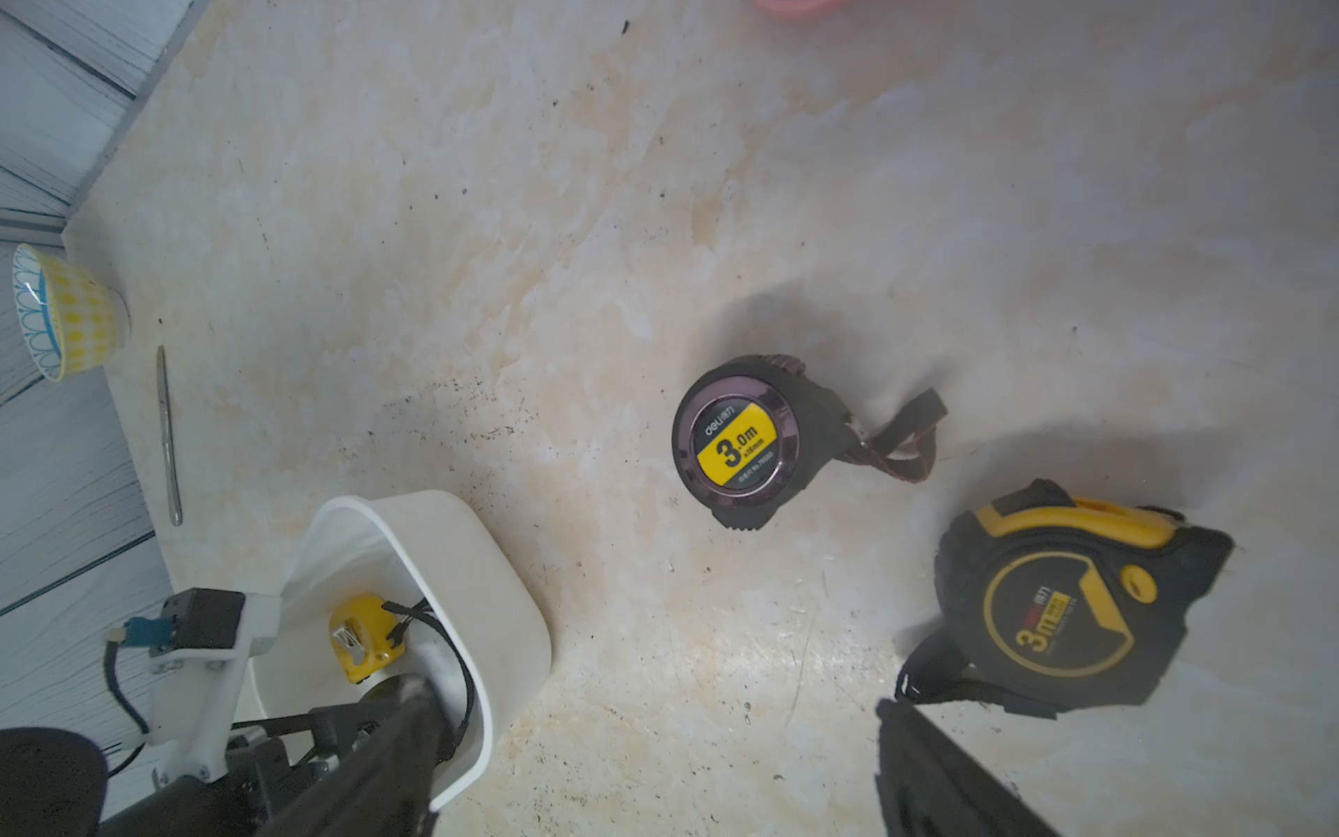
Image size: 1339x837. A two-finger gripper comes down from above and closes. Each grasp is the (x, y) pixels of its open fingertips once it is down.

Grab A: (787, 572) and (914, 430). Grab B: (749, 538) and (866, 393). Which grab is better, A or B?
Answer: B

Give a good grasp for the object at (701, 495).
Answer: [[702, 350], [824, 509]]

